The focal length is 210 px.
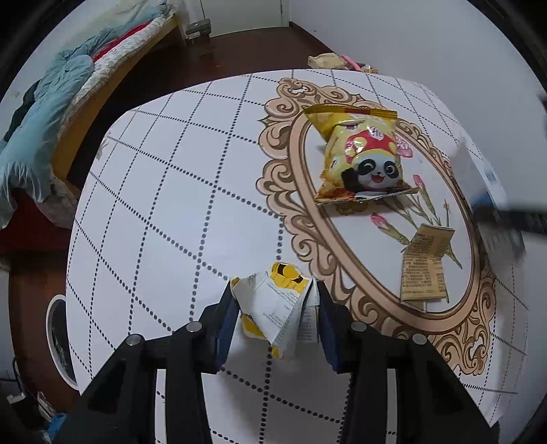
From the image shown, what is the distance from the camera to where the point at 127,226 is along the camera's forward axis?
0.515ft

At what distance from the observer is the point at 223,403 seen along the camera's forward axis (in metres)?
0.106

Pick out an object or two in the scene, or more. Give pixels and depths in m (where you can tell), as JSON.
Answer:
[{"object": "crumpled white-and-yellow wrapper", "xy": [273, 307]}, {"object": "tan printed paper", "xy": [424, 269], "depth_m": 0.127}, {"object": "yellow panda snack bag", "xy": [362, 160], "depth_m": 0.124}, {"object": "tabletop", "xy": [164, 191], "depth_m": 0.168}]

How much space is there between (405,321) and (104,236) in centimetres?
27.2

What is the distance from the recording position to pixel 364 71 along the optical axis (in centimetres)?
65.1

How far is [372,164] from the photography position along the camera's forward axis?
0.405 feet

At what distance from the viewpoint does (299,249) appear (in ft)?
0.474

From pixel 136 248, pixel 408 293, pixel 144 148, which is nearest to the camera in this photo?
pixel 408 293

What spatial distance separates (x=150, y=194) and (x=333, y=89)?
245 millimetres

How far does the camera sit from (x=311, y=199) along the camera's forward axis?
15.8 cm

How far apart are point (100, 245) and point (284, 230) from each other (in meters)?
0.178

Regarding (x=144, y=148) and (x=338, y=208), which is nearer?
(x=338, y=208)

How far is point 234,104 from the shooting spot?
207 mm

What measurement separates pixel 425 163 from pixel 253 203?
0.182m

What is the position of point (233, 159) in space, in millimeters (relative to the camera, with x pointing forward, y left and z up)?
(176, 37, 64)

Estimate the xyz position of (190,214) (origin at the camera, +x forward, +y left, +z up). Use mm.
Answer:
(158, 68, 14)

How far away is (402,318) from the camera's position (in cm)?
12.2
